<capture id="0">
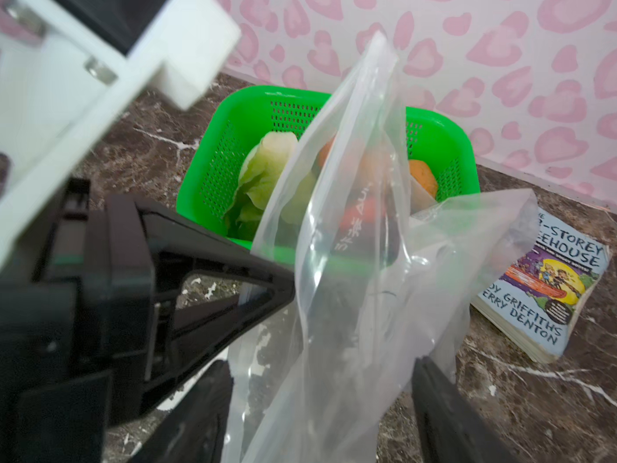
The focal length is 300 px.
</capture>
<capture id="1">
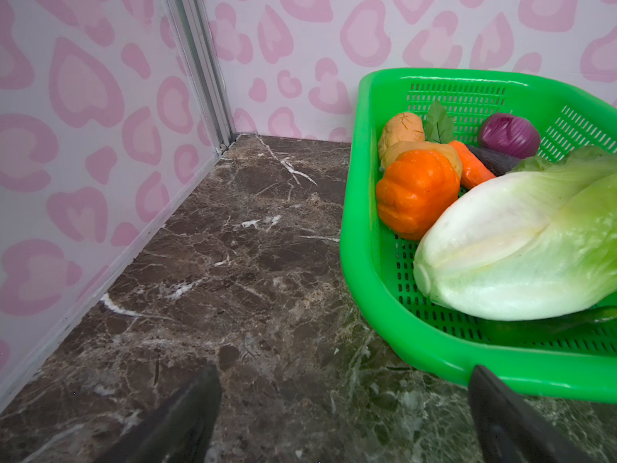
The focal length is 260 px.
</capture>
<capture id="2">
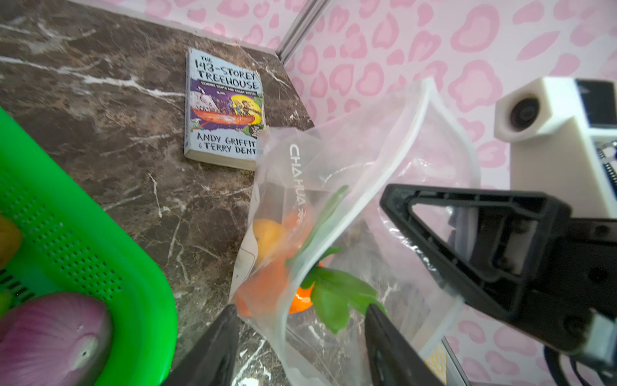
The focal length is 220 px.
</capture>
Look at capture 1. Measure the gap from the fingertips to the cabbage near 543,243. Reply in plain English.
Looks like 13.4 cm.

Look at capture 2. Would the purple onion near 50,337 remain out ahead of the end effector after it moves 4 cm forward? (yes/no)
no

